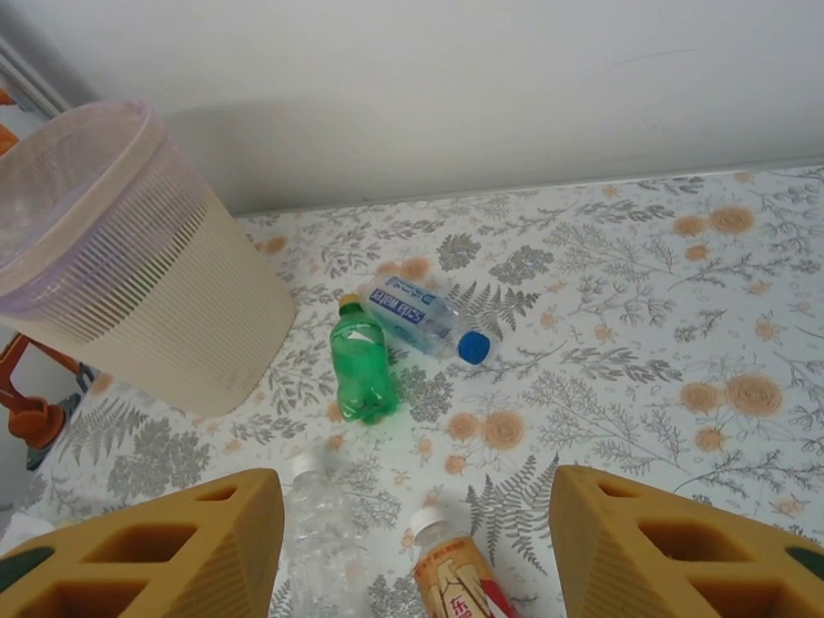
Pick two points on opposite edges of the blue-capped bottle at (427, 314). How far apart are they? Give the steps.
Actual span ≈ 6.0 cm
Opposite edges: (413, 345), (437, 295)
Span in pixels = √((437 − 413)² + (345 − 295)²) = 55 px
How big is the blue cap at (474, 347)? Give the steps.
Actual span ≈ 3.2 cm
Opposite edges: (459, 340), (487, 354)
Span in pixels = √((487 − 459)² + (354 − 340)²) = 31 px
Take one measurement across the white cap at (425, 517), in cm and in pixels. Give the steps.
Actual span ≈ 2.7 cm
Opposite edges: (411, 525), (440, 511)
Span in pixels = √((440 − 411)² + (525 − 511)²) = 32 px
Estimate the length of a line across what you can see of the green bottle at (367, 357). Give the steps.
Actual span ≈ 5.9 cm
Opposite edges: (333, 365), (386, 354)
Span in pixels = √((386 − 333)² + (365 − 354)²) = 54 px
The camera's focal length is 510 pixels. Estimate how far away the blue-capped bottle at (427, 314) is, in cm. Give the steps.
Distance = focal length × actual span / span in pixels = 510 × 6.0 / 55 = 55.6 cm
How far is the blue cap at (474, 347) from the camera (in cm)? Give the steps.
Distance = focal length × actual span / span in pixels = 510 × 3.2 / 31 = 52.6 cm
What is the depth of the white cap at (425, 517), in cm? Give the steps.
Distance = focal length × actual span / span in pixels = 510 × 2.7 / 32 = 43.0 cm
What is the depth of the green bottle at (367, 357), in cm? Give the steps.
Distance = focal length × actual span / span in pixels = 510 × 5.9 / 54 = 55.7 cm
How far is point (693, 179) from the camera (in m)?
0.58
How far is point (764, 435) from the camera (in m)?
0.41
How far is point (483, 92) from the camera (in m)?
0.63
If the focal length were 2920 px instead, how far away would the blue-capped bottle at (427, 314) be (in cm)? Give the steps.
Distance = focal length × actual span / span in pixels = 2920 × 6.0 / 55 = 318.5 cm
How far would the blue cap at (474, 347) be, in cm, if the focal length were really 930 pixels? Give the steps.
Distance = focal length × actual span / span in pixels = 930 × 3.2 / 31 = 96.0 cm
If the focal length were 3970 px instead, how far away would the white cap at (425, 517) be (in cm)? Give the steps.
Distance = focal length × actual span / span in pixels = 3970 × 2.7 / 32 = 335.0 cm
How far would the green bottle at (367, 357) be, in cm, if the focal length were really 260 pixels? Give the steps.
Distance = focal length × actual span / span in pixels = 260 × 5.9 / 54 = 28.4 cm
